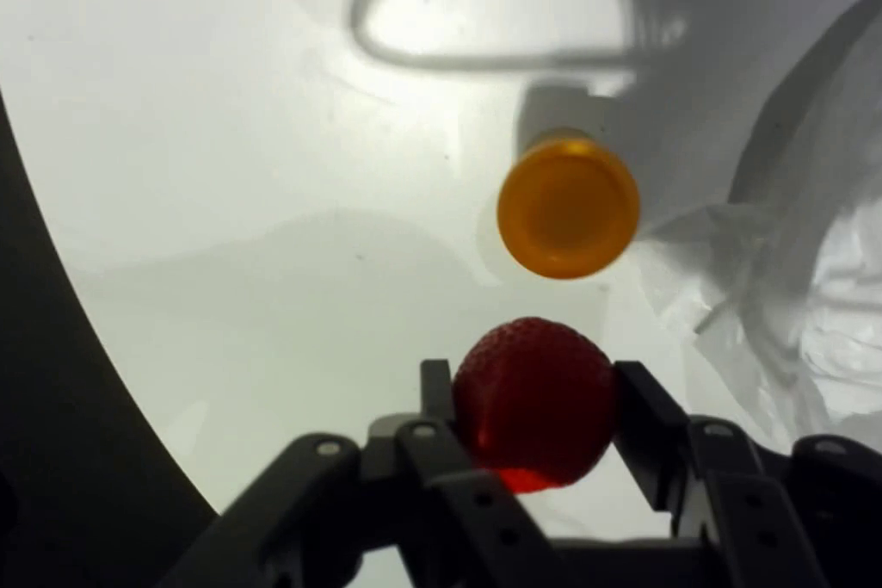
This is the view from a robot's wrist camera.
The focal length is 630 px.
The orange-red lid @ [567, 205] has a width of 5.0cm.
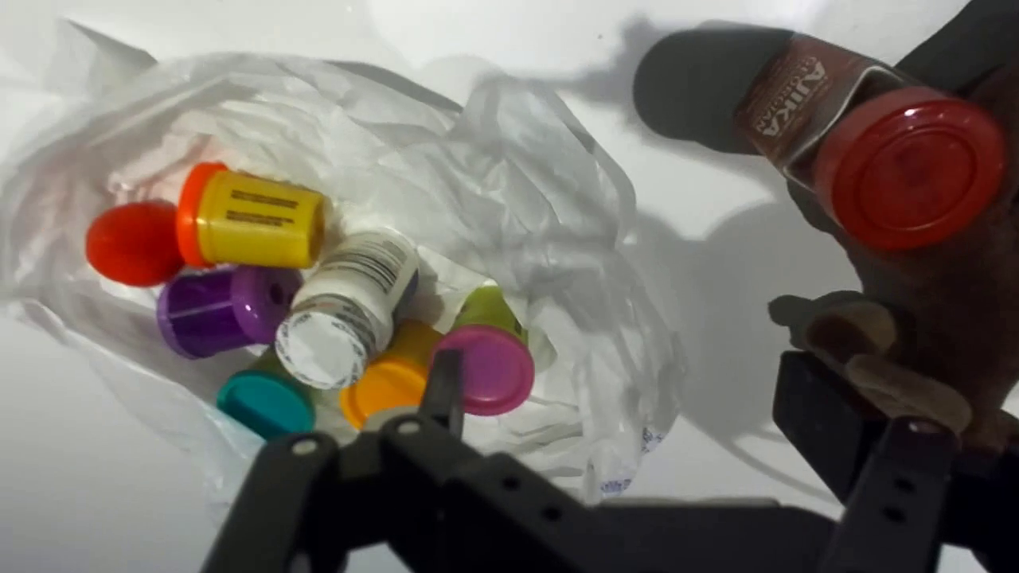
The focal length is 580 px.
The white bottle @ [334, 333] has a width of 4.3cm.
